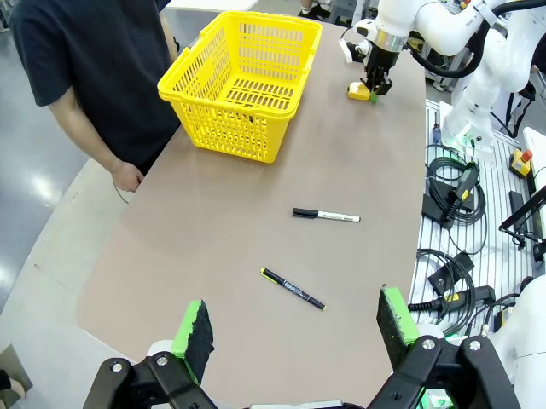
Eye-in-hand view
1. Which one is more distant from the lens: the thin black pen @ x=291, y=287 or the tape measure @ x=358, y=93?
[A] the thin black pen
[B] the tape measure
B
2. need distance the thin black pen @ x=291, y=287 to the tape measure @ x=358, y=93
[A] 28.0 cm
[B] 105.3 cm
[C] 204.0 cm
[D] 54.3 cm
D
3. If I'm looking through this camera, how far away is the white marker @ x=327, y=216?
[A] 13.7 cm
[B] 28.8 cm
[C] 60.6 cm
C
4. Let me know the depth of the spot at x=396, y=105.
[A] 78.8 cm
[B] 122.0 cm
A
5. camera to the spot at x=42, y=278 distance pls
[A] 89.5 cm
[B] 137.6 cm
B
